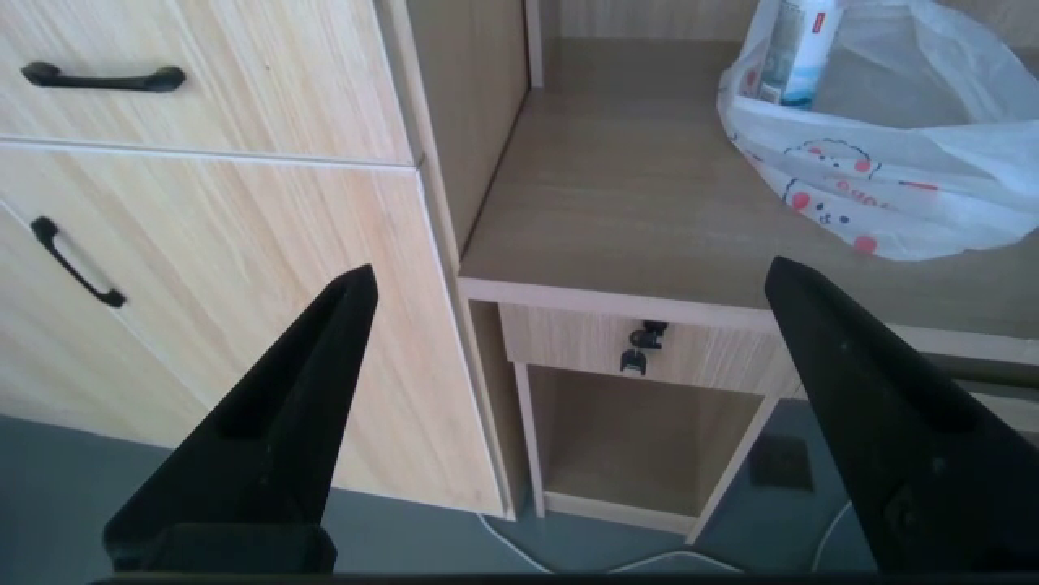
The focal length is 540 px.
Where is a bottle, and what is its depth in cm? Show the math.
Pixel: (784, 75)
Opposite edges: (769, 41), (827, 58)
Span in pixels = sqrt((827 - 769)^2 + (58 - 41)^2) = 60 px
True span: about 5.1 cm
Distance = focal length * true span / span in pixels = 540 * 5.1 / 60 = 45.9 cm
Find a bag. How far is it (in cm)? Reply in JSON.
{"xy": [903, 164], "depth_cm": 41.6}
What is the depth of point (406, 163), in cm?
38.3
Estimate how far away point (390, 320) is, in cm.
54.0
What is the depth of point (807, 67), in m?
0.472
